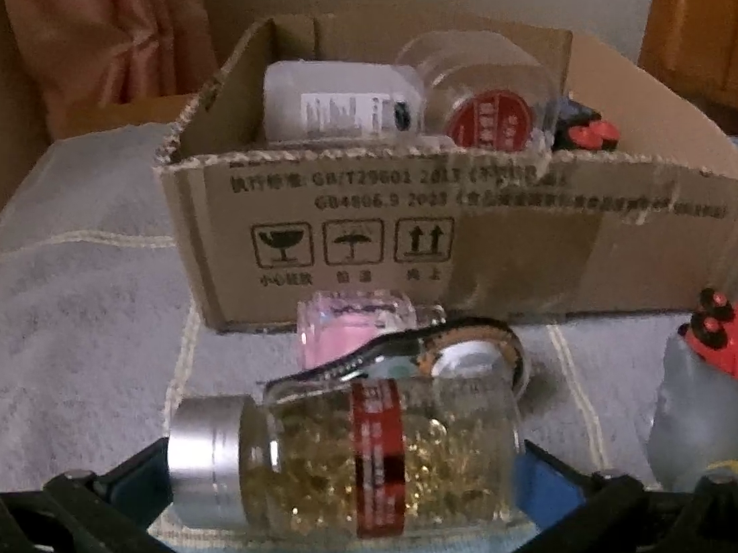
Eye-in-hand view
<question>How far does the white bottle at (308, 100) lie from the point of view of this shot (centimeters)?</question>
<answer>23.6 cm.</answer>
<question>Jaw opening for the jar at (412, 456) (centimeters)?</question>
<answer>4.0 cm.</answer>
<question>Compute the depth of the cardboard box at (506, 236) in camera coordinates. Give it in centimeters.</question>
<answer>16.6 cm.</answer>
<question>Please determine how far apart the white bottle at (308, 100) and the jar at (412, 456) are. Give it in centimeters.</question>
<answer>19.2 cm.</answer>
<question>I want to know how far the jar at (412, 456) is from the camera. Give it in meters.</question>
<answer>0.116 m.</answer>
